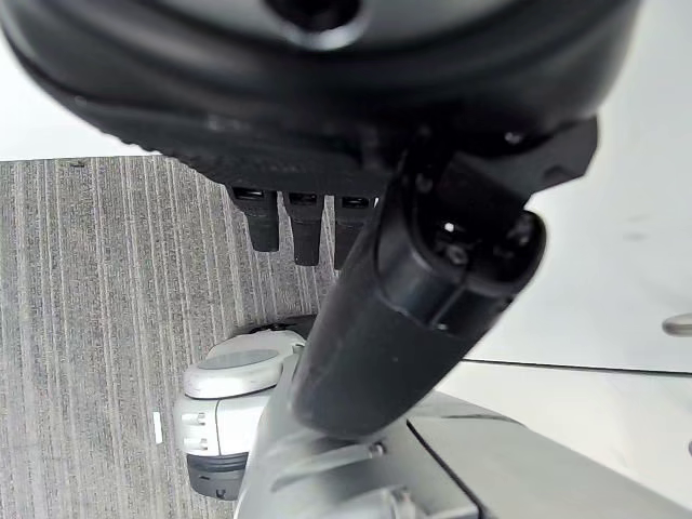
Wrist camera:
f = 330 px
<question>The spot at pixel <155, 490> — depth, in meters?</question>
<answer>0.539 meters</answer>
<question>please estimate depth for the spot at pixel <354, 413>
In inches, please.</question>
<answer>2.8 inches</answer>
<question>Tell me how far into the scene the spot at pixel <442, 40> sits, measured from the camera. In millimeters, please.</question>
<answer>43 millimeters</answer>
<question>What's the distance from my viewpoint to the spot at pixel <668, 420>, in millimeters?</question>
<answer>172 millimeters</answer>
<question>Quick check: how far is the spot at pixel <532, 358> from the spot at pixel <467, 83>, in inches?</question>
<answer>10.8 inches</answer>
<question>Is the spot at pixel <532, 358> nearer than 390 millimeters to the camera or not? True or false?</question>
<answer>True</answer>
